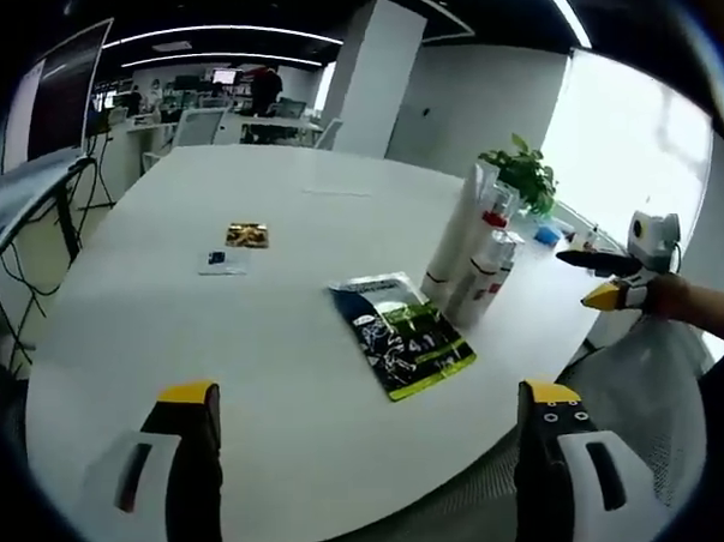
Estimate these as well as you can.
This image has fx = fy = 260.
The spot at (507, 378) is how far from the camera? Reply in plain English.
The spot at (507, 378) sits 9.3 in from the camera.
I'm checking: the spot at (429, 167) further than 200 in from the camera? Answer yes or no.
No
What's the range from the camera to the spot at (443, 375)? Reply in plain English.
The distance from the camera to the spot at (443, 375) comes out to 8.9 in.
